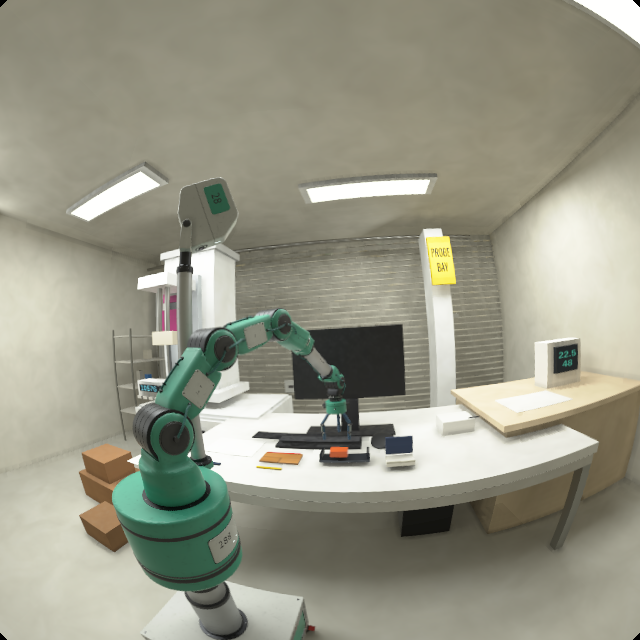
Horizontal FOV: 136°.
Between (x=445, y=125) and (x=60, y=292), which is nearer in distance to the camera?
(x=445, y=125)

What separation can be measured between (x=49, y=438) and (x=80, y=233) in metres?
2.745

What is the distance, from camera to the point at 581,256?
173.1cm

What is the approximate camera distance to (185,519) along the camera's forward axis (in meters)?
0.436

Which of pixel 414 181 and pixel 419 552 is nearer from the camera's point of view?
pixel 419 552

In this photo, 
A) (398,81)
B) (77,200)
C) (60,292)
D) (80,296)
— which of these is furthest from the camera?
(80,296)

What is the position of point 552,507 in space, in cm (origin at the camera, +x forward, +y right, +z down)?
(106.8, 166.2, 134.1)

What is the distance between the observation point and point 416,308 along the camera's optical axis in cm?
397.8

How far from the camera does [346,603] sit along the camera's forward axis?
843 millimetres

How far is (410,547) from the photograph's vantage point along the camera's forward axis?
1.244 m

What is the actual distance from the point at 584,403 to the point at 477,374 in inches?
112.05

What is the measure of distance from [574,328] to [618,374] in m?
0.791

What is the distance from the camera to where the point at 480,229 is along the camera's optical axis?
143.17 inches

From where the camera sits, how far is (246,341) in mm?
788

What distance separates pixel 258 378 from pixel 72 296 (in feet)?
10.683

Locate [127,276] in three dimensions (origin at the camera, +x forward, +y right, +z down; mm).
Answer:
(3732, -3267, -738)

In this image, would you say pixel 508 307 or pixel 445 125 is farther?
pixel 508 307

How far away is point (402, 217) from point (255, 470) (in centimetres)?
336.6

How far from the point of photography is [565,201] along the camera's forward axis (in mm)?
1793

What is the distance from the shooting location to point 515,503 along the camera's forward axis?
3.744ft

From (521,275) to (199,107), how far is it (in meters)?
4.087

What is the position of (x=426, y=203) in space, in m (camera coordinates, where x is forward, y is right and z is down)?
(2.909, 1.300, -1.422)

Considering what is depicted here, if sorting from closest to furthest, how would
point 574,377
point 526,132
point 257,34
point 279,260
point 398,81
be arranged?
point 257,34, point 398,81, point 526,132, point 574,377, point 279,260
